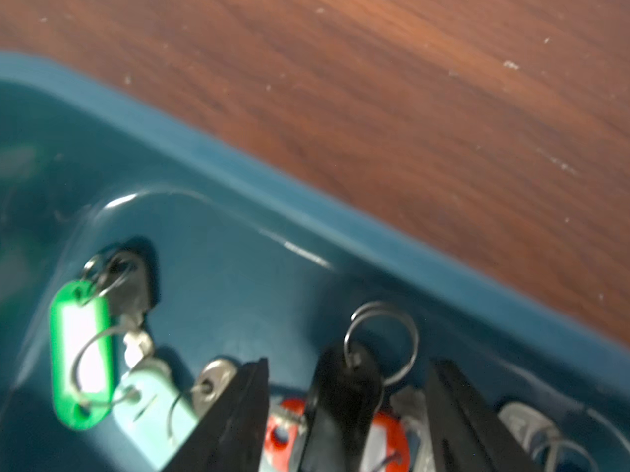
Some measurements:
The correct sideways move for the gripper to avoid the green key tag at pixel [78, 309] is to the right.
To reach the horizontal middle of the picture, the dark teal storage box at pixel [6, 167] must slide right.
Vertical direction in the photo, the green key tag to the dark teal storage box at pixel [6, 167]: up.
